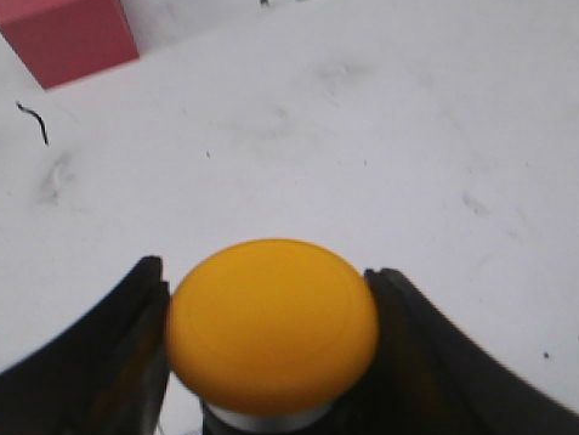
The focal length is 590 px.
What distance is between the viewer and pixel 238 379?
94 mm

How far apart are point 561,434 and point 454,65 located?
0.303 meters

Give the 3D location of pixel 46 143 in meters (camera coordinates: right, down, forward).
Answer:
(-0.138, -0.042, 0.335)

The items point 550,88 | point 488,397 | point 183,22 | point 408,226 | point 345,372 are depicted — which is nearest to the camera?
point 488,397

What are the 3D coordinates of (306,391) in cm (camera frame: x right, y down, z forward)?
(0.3, 2.7, 9.4)

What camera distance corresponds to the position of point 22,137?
33.7 centimetres

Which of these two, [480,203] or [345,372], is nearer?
[345,372]

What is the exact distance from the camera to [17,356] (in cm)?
29.3

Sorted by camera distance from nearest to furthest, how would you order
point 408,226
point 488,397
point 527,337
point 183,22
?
point 488,397
point 527,337
point 408,226
point 183,22

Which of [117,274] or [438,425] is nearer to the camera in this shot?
[438,425]

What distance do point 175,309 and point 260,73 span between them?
0.263 meters

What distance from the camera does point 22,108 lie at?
1.126 feet

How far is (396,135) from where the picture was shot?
329 millimetres

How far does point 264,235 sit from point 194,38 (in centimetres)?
13.5

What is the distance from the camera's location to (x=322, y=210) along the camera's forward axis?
315mm

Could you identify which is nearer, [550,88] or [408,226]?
[408,226]

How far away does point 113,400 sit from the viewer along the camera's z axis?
81mm

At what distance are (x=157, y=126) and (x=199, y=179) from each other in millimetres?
42

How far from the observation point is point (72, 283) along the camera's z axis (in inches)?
12.01

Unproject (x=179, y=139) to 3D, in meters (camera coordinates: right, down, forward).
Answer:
(-0.063, -0.044, 0.334)

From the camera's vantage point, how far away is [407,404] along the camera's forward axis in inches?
3.69

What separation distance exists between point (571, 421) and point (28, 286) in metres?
0.285

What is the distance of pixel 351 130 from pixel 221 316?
244 millimetres
